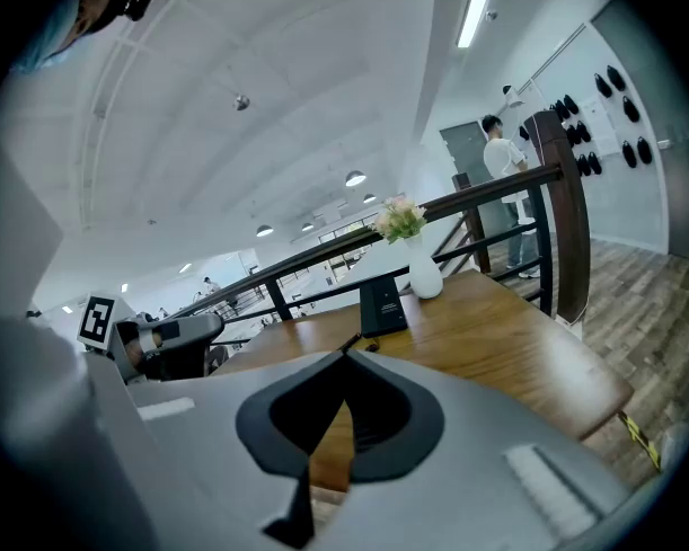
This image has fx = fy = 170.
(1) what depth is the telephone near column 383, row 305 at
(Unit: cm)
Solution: approximately 58.8 centimeters
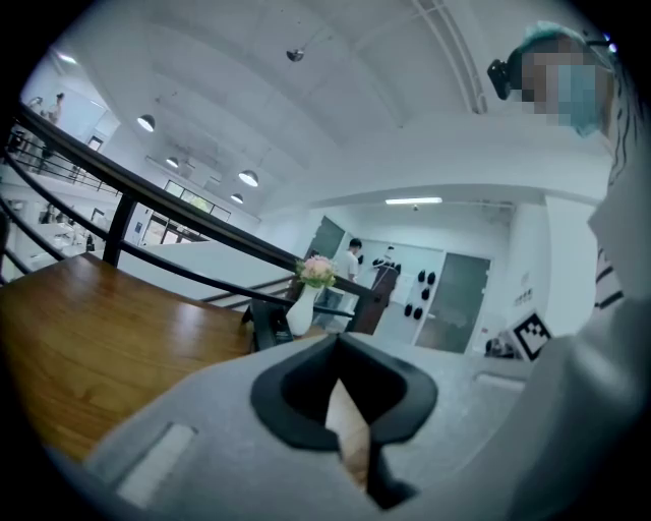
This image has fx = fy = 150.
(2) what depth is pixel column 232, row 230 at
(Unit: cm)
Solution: approximately 65.0 centimeters
